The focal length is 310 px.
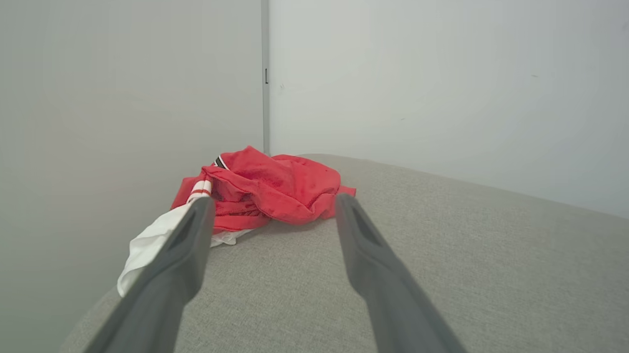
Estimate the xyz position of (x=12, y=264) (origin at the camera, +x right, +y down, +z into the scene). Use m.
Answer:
(-0.411, 0.120, 0.367)

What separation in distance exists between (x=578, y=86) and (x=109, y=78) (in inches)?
30.38

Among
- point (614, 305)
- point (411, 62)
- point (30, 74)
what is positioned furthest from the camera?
point (411, 62)

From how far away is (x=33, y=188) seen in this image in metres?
0.371

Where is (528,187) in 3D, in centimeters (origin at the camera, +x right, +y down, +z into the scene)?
(42.6, 2.3, 63.6)

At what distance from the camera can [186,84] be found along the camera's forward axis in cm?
55.7

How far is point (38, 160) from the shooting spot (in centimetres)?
37.2

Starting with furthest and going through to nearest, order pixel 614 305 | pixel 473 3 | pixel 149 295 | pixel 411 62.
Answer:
pixel 411 62 → pixel 473 3 → pixel 614 305 → pixel 149 295

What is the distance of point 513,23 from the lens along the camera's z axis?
55.5cm

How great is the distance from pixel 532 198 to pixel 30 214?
2.312ft

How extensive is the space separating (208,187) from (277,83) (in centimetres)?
53.3

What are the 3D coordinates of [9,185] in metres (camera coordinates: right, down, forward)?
(-0.392, 0.012, 0.350)

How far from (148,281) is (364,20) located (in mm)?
693

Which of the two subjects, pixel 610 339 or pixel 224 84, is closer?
pixel 610 339

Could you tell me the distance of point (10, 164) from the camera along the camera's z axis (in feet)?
1.142

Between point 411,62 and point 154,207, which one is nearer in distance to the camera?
point 154,207

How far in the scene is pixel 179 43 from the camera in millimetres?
537

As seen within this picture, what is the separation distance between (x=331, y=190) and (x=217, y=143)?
1.233 feet

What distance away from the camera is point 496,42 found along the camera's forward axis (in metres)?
0.575

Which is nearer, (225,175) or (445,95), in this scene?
(225,175)

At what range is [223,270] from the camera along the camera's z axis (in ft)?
0.981

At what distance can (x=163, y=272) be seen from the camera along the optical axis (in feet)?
0.229

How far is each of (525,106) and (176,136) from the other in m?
0.655
